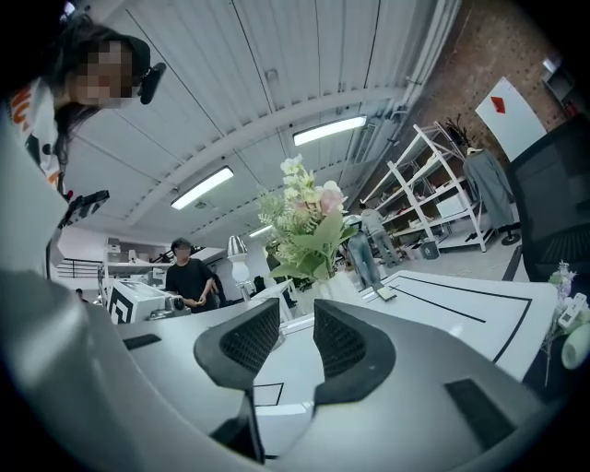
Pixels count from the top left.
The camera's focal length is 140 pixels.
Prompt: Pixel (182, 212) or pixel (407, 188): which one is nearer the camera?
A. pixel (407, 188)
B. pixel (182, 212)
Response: A

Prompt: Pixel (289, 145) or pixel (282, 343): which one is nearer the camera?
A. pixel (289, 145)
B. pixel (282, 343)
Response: B

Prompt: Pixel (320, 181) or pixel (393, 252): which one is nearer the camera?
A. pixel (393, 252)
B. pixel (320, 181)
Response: A

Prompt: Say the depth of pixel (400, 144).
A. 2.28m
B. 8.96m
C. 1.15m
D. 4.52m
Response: A

